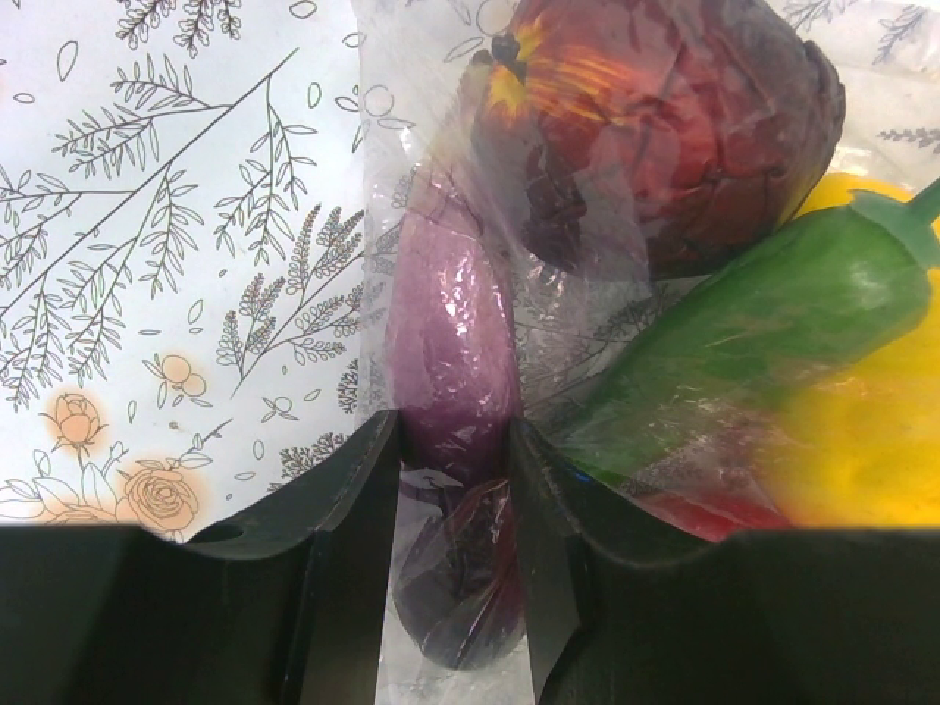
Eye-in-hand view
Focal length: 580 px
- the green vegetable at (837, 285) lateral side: right
